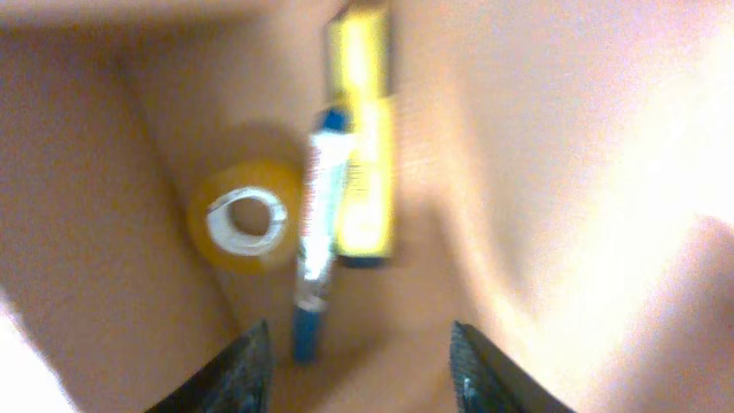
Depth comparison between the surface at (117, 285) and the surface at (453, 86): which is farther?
The surface at (453, 86)
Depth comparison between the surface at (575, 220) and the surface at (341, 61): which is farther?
The surface at (575, 220)
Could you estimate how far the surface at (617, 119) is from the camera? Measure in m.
Approx. 0.185 m
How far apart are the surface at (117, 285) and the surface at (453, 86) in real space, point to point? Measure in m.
Approx. 0.168 m
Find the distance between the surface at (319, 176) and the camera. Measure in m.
Approx. 0.176 m
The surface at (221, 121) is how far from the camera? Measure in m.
Approx. 0.184 m
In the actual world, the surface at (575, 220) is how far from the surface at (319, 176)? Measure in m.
Approx. 0.140 m
